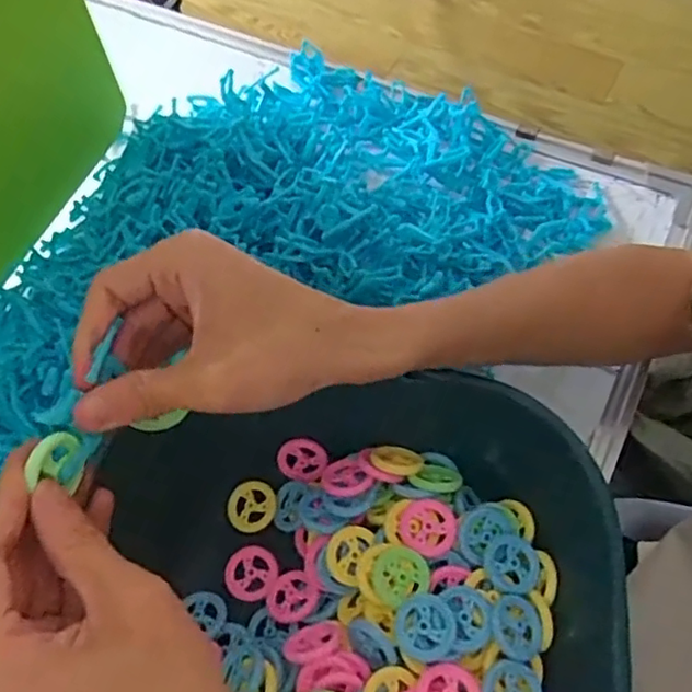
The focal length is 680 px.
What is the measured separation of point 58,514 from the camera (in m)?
0.24

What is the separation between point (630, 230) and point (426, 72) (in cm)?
89.8

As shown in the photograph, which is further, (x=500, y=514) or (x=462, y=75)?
(x=462, y=75)

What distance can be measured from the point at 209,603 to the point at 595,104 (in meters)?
1.16

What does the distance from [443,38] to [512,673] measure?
122.8 centimetres

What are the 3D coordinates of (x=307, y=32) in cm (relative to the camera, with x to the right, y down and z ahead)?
(-7.8, -62.7, 135.3)

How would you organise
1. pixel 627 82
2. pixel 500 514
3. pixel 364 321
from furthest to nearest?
pixel 627 82 > pixel 500 514 > pixel 364 321

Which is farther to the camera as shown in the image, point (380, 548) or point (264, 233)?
point (264, 233)

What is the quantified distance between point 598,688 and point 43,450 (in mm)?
277

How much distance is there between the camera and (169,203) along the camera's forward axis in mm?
465

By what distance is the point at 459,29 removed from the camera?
1.31 metres

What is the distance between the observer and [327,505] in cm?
36.6

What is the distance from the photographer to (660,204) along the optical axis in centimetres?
50.7

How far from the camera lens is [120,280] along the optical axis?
27.2 centimetres

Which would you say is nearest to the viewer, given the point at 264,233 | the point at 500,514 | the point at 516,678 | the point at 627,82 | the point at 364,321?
the point at 364,321

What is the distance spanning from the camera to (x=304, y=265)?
17.52 inches

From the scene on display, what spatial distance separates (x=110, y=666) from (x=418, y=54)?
1.27m

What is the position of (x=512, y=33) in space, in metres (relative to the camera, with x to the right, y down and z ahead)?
(0.322, -0.602, 1.305)

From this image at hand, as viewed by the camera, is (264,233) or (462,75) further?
(462,75)

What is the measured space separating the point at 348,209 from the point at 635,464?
0.42m

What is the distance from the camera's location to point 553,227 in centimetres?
48.2

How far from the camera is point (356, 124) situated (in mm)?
544

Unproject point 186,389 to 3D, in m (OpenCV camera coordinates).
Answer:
(-0.061, 0.017, 0.261)
